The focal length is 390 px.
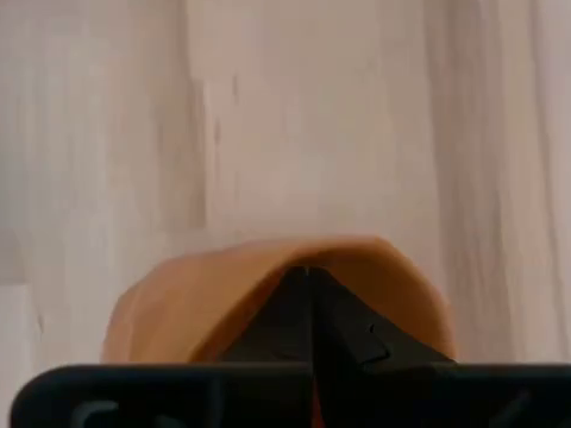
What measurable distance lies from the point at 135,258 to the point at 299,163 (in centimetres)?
9.1

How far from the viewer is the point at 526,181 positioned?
0.180 m

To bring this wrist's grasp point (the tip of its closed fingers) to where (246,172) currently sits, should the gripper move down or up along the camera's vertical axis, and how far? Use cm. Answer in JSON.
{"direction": "up", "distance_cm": 3.9}

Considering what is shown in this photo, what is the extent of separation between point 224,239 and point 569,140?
166mm

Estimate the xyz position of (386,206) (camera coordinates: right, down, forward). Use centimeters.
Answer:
(4.7, -0.4, 18.1)

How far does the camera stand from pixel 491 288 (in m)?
0.179

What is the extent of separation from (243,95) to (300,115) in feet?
0.095

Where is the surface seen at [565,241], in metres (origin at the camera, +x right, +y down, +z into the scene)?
(0.128, 0.013, 0.178)

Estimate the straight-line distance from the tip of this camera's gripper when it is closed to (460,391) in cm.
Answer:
7.4

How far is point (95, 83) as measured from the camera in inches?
7.36

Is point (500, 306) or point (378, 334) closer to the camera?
point (378, 334)

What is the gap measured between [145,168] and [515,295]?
7.23 inches

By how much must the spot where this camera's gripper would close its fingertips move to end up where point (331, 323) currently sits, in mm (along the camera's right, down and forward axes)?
(1, 2, -34)

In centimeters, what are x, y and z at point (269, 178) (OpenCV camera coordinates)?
(-0.8, -1.7, 18.3)

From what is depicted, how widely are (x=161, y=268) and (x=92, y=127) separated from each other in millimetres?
77

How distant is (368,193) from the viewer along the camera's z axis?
0.182m

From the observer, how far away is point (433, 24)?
18.3cm

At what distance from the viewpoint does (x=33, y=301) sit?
0.609 ft

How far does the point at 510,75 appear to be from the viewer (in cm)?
18.1

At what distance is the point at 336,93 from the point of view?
0.601 feet

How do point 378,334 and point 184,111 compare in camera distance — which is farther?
point 184,111

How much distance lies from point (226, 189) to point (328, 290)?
10.7 centimetres

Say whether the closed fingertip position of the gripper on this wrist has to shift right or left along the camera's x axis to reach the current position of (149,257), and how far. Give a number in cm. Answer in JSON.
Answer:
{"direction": "left", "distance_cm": 7.4}

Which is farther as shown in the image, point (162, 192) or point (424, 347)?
point (162, 192)

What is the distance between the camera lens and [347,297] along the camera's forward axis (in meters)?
0.085
